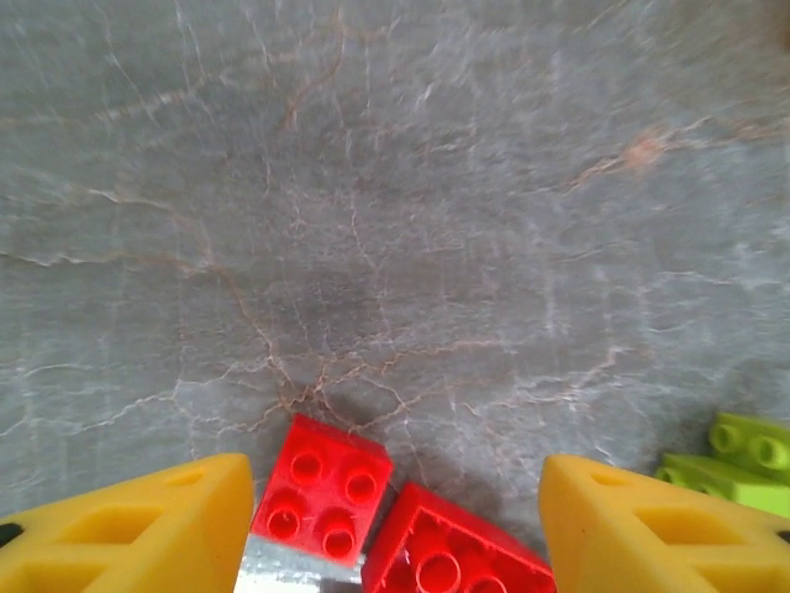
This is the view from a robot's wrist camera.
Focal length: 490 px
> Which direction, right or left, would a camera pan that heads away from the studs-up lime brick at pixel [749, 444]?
left
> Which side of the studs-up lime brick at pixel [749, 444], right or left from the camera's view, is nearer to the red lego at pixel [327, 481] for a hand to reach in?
left
